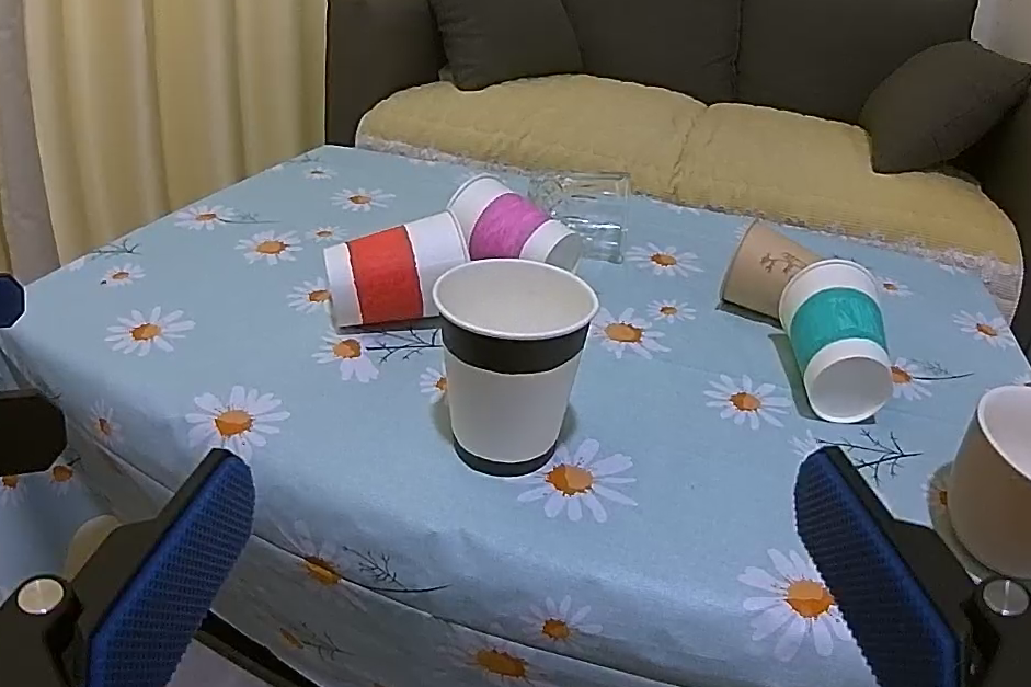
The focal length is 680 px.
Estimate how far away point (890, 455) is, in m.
0.35
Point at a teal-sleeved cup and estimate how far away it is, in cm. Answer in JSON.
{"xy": [828, 312], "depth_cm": 38.7}
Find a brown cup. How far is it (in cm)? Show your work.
Pixel: (767, 259)
Endpoints: (741, 307), (787, 236)
Size in the image = √((787 - 741)² + (307 - 236)²) = 85 px
True size ≈ 6.3 cm
Distance from the camera = focal length · true size / size in the image = 680 · 6.3 / 85 = 50.4 cm
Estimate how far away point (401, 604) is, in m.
0.31
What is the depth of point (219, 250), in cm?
53.9
